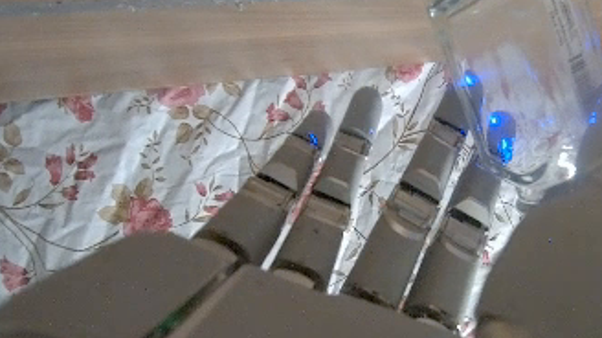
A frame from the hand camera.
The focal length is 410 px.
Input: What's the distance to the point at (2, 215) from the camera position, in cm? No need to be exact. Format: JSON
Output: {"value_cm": 56}
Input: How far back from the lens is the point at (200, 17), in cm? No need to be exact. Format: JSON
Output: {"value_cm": 32}
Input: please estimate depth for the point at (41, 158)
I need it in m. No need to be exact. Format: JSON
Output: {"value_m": 0.56}
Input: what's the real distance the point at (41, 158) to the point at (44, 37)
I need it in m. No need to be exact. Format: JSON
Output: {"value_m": 0.26}
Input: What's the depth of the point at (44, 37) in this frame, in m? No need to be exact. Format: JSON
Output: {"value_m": 0.34}
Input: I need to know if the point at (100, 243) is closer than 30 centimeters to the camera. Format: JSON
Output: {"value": false}
